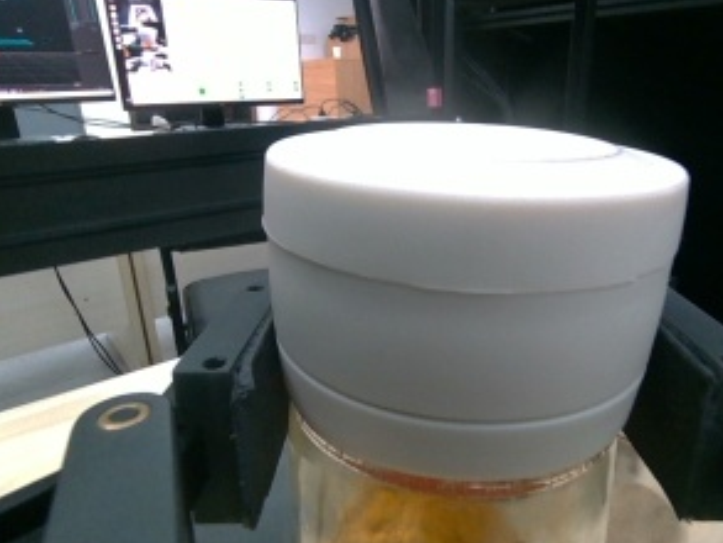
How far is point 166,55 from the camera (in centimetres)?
173.6

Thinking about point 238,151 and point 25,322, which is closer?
point 238,151

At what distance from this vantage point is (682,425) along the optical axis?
7.7 centimetres

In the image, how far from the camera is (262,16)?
1850 mm

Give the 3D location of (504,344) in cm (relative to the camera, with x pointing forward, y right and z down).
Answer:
(6.2, 1.7, 0.9)

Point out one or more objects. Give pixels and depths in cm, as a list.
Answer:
- lid (475, 262): 5.9 cm

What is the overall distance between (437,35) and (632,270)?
1.562m

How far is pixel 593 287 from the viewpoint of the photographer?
0.062 m

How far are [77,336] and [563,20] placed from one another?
147.6 centimetres

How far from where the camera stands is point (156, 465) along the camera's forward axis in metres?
0.063

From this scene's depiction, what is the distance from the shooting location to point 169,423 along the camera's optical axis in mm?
71

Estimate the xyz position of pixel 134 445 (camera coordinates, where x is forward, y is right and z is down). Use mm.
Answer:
(67, -27, 21)

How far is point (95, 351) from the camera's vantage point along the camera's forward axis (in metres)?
1.548

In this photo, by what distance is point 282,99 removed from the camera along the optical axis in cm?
196.5

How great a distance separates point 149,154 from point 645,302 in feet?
0.932

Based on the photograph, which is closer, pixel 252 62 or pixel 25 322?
pixel 25 322

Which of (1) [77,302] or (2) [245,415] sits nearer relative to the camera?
(2) [245,415]

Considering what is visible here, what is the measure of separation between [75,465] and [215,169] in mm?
270
